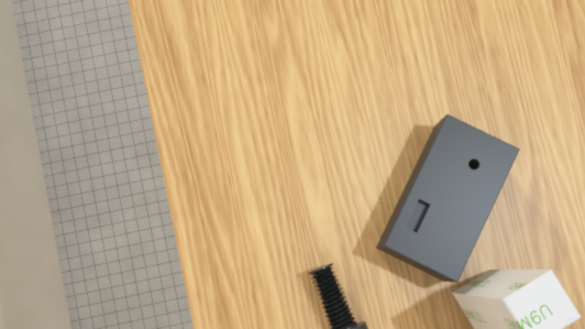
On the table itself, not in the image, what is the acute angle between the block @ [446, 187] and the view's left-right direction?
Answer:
64 deg
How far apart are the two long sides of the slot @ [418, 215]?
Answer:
7mm
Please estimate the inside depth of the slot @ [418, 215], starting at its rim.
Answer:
5mm
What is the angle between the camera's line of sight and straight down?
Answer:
9 deg
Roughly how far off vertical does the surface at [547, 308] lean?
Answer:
90 deg
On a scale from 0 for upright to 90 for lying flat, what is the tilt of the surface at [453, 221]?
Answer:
90 deg
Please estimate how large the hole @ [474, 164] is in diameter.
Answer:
6mm
